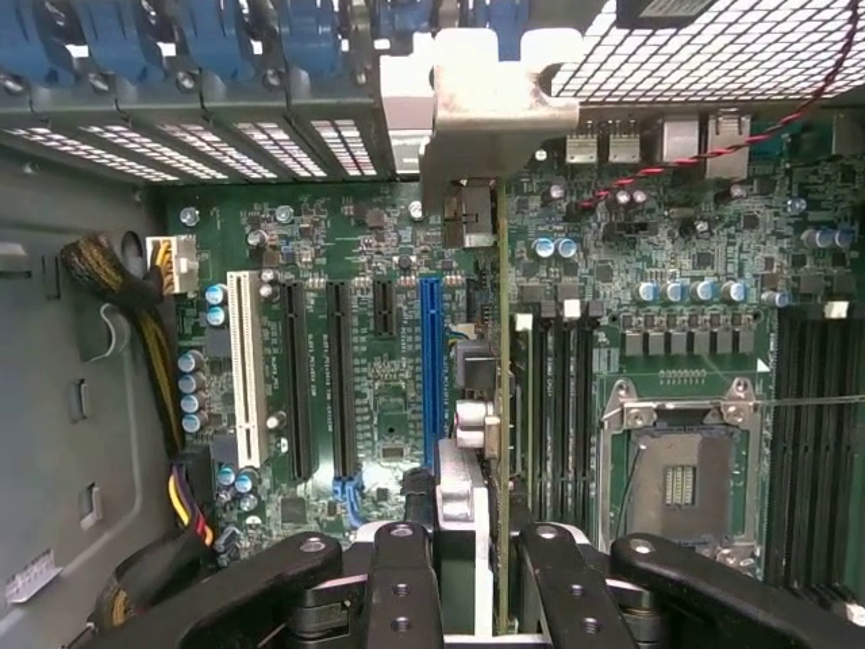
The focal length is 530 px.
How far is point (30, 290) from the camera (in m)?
0.161
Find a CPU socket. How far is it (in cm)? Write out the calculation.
Location: (683, 473)
Opposite edges: (630, 478), (730, 487)
Apparent size = sqrt((730 - 630)**2 + (487 - 478)**2) = 100 px
Real size ~ 4.8 cm
Distance = focal length * real size / apparent size = 530 * 4.8 / 100 = 25.4 cm
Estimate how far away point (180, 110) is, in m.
0.128
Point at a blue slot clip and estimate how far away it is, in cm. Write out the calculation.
Location: (203, 41)
Opposite edges: (187, 40), (250, 40)
Apparent size = 250 - 187 = 63 px
Real size ~ 1.3 cm
Distance = focal length * real size / apparent size = 530 * 1.3 / 63 = 10.9 cm
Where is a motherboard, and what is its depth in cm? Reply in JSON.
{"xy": [379, 244], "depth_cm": 23.7}
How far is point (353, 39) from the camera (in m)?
0.121
